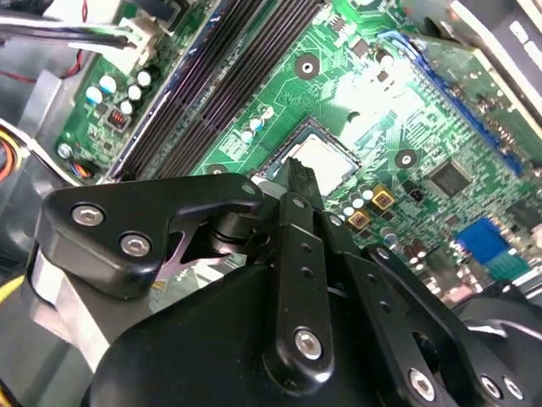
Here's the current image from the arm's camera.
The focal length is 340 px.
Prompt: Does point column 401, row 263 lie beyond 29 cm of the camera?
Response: Nope

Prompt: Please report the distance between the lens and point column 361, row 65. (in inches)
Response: Close to 6.4 in.

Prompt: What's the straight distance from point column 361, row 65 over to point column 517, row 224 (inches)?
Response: Straight line: 5.4 in.

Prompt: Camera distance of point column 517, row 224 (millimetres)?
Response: Roughly 201 mm from the viewpoint.

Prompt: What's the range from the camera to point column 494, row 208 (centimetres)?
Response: I'd say 20.2 cm.

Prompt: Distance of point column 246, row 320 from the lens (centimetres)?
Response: I'd say 7.0 cm.

